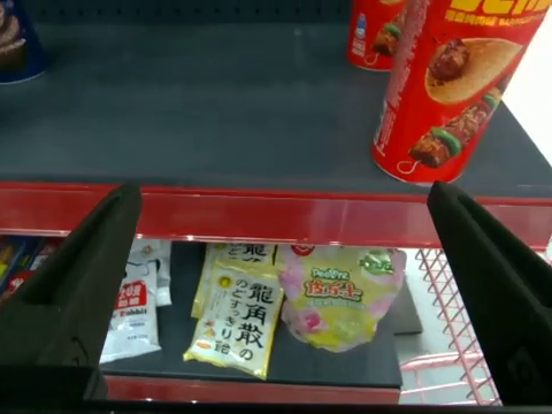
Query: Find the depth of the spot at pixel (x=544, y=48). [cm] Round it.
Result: about 252 cm
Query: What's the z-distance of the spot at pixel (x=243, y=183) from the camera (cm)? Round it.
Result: about 26 cm
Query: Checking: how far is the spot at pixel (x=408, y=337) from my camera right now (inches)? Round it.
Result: about 45 in
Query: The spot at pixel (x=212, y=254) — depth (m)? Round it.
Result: about 0.70 m
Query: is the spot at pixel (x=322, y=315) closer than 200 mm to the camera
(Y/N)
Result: N
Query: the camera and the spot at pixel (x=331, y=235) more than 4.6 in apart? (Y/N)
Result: Y
